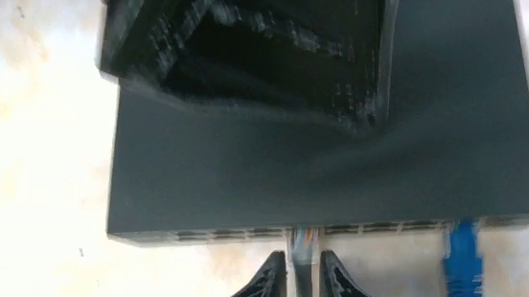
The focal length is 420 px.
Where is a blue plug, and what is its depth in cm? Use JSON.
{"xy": [462, 262], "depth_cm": 14.6}
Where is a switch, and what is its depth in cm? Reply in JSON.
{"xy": [446, 134], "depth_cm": 14.8}
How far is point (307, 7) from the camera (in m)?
0.095
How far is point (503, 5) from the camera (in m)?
0.158
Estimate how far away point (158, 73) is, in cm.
8.4
